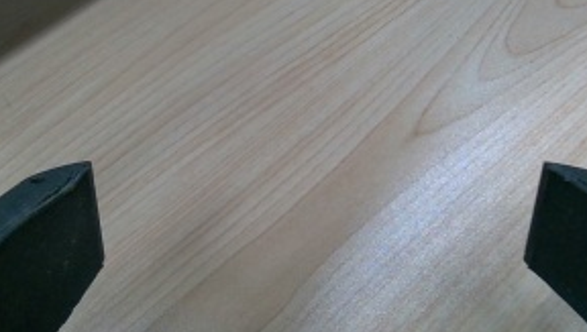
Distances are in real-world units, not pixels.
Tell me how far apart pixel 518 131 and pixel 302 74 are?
12.0cm

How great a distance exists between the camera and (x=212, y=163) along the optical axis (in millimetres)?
240

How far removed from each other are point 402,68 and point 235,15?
13.4cm

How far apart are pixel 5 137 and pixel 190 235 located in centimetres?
16.8

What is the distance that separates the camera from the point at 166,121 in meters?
0.267

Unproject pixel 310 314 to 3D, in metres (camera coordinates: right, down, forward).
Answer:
(0.007, 0.061, 0.184)

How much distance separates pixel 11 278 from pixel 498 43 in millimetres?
257

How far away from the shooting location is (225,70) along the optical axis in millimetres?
284

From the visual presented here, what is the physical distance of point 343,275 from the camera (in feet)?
0.625

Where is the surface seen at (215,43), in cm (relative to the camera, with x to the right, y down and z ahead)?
(-5.5, -8.5, 30.2)

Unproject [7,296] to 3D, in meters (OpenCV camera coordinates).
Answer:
(-0.042, 0.019, 0.063)

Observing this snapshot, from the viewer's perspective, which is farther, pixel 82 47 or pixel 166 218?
pixel 82 47

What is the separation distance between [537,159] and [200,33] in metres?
0.226

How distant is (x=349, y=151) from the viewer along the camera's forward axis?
0.228 m

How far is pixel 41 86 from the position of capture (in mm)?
312

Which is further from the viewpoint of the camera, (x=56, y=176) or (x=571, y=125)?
(x=571, y=125)

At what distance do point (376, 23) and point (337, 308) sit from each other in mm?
180

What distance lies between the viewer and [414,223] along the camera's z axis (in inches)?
7.81

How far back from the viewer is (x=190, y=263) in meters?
0.207

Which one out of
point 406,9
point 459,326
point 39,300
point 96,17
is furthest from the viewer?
point 96,17

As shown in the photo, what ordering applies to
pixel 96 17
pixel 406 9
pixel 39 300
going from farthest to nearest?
pixel 96 17
pixel 406 9
pixel 39 300

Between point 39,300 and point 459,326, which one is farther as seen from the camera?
point 459,326

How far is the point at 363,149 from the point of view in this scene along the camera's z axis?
0.226 meters
